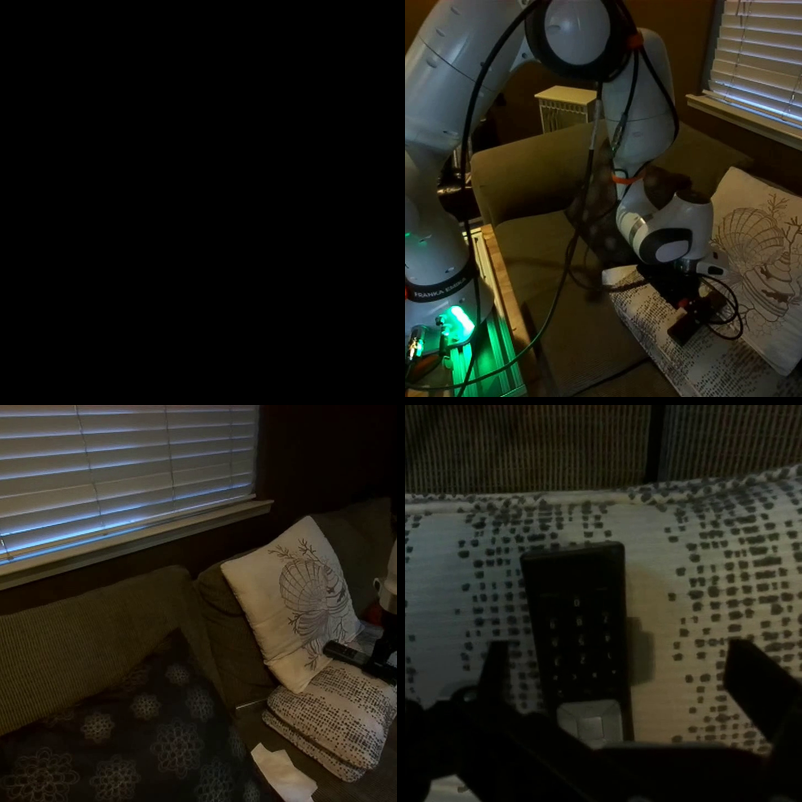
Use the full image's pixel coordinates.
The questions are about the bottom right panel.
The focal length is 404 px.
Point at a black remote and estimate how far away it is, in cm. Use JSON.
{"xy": [578, 642], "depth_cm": 19.4}
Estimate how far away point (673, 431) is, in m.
0.330
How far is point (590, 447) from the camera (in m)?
0.355
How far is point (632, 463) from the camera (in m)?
0.356
